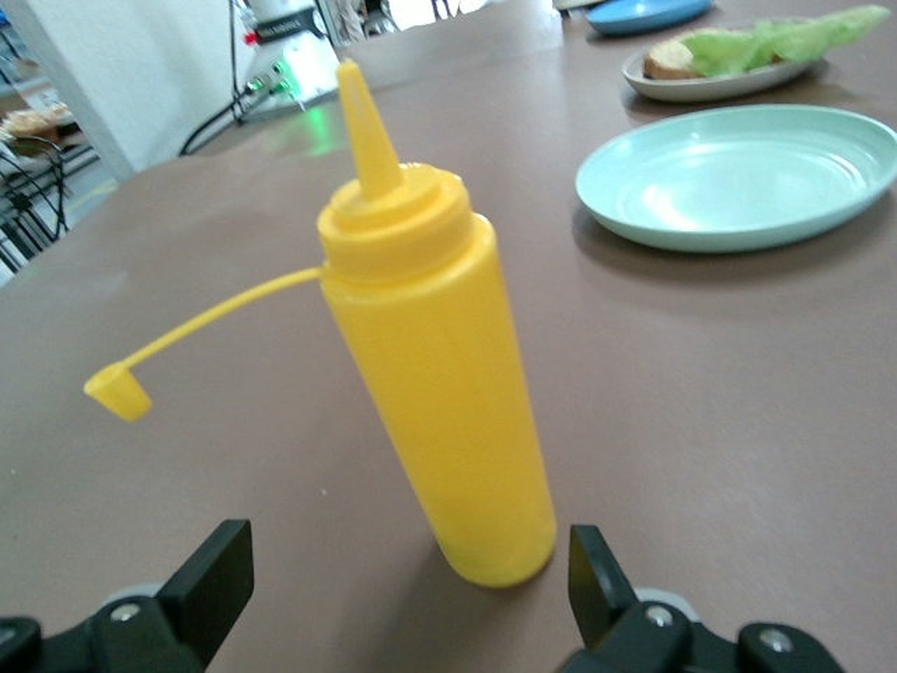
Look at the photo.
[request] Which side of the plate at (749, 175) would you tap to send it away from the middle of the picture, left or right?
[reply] left
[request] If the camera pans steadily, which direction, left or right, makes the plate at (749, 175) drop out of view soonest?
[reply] left
